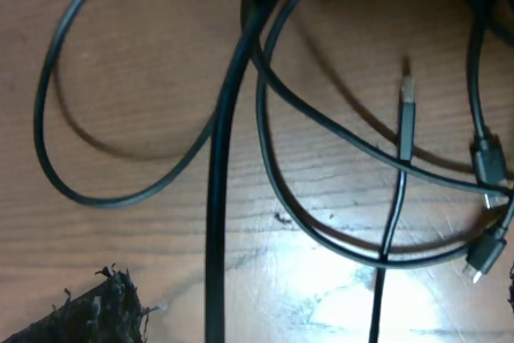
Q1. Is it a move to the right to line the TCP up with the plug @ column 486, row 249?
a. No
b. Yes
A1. b

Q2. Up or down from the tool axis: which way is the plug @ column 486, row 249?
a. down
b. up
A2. a

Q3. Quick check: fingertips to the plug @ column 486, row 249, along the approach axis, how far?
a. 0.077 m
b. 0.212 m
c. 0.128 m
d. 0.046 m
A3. a

